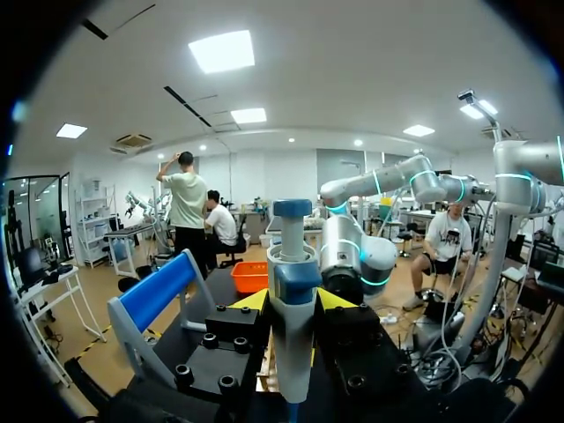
**Question:** How far from the camera would you say point 303,148 is? Round it.
**Answer:** 5.4 m or so.

**Question:** Which one is farther, camera-wise: point 202,330 or point 176,133?
**Answer:** Point 176,133 is more distant.

**Question:** For the log: distance between point 212,239 and point 202,330? Round it.
**Answer:** They're about 2.3 m apart.

**Question:** Estimate depth: point 421,166. Round it.
**Answer:** The camera is 0.6 m from point 421,166.

